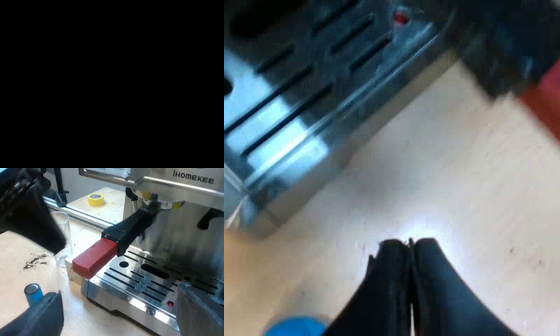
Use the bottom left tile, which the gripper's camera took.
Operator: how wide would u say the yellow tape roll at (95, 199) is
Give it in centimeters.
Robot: Around 5.5 centimeters.
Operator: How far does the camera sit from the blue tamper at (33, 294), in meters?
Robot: Around 0.333 meters.
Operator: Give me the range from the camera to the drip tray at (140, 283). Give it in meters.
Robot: Around 0.363 meters.
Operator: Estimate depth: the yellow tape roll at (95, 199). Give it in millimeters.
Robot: Around 721 millimeters.
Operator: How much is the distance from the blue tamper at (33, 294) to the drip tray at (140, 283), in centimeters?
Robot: Around 17.2 centimeters.
